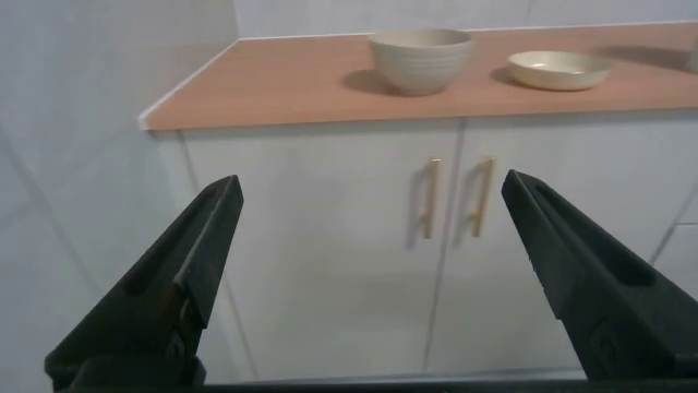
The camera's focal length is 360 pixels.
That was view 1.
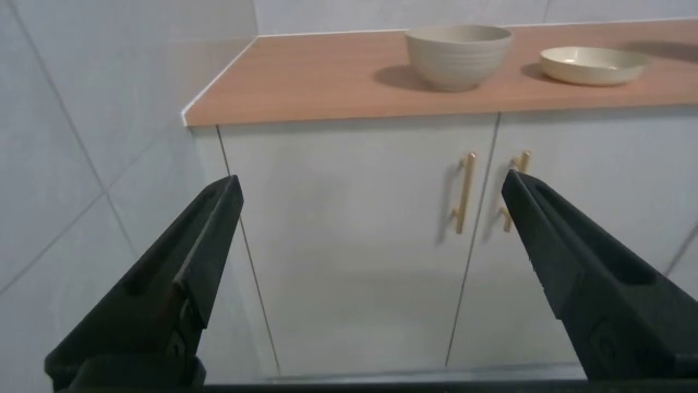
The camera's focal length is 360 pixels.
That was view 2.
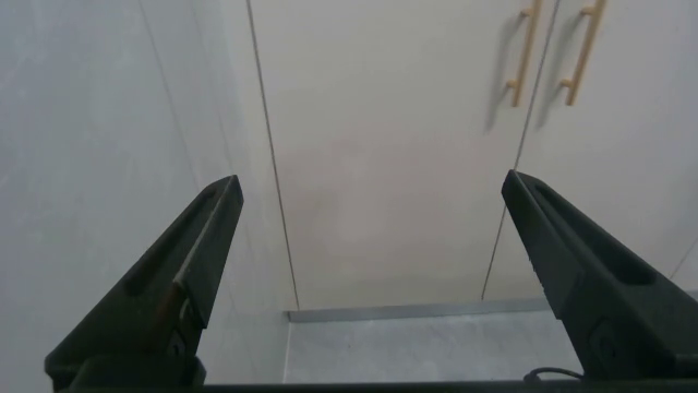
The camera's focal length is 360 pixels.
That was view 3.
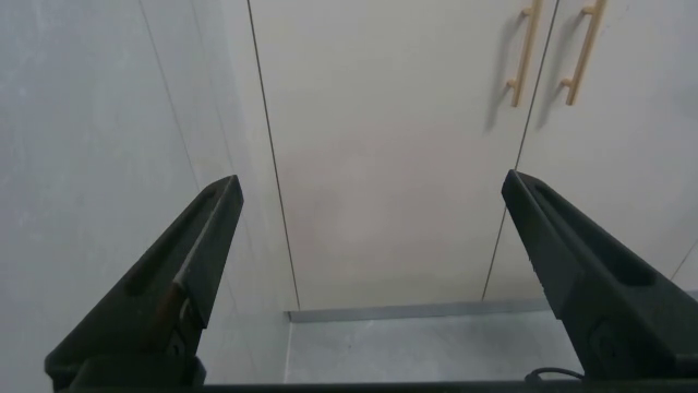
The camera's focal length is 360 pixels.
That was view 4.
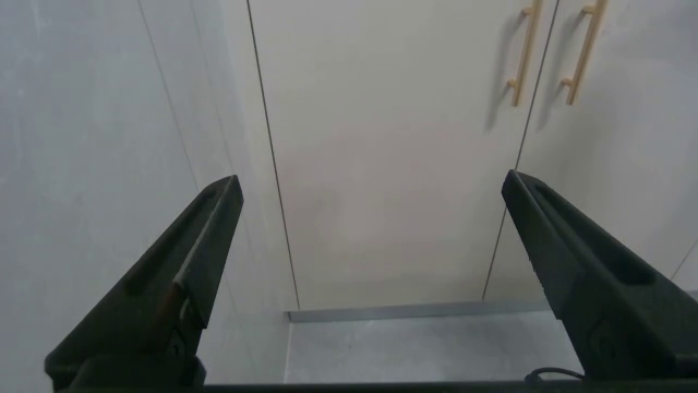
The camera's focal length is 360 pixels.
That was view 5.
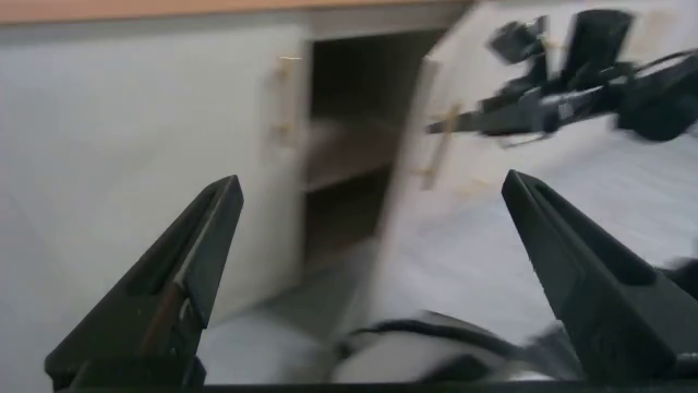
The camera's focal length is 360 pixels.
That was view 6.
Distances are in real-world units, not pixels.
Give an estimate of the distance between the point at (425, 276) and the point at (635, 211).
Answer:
Roughly 1013 mm.
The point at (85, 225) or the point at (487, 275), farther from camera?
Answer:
The point at (487, 275).
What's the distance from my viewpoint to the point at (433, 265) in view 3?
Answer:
The point at (433, 265) in view 3 sits about 722 mm away.
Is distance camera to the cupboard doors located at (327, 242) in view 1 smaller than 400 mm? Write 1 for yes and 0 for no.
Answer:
0
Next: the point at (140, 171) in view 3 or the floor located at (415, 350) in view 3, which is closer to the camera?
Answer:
The point at (140, 171) in view 3, it seems.
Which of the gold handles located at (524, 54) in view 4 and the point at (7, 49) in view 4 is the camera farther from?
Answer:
Probably the gold handles located at (524, 54) in view 4.
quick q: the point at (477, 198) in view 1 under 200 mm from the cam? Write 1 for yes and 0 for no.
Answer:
0
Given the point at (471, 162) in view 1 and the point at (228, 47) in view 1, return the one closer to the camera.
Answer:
The point at (471, 162) in view 1.
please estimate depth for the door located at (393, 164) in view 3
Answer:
It's about 581 mm away.
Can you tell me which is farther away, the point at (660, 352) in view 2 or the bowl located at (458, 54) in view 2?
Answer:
That's the bowl located at (458, 54) in view 2.
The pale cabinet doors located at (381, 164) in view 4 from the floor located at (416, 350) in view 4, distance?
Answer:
Roughly 443 mm.
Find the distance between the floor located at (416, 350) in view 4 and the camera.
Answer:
That's 776 mm.
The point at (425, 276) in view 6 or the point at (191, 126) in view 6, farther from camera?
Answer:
The point at (425, 276) in view 6, I'd say.
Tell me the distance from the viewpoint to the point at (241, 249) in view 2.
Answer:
617 mm, roughly.
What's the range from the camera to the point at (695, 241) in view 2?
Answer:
That's 670 mm.
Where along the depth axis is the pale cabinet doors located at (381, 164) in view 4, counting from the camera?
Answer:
Estimated at 579 mm.
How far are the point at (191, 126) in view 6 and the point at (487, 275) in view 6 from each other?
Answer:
That's roughly 962 mm.
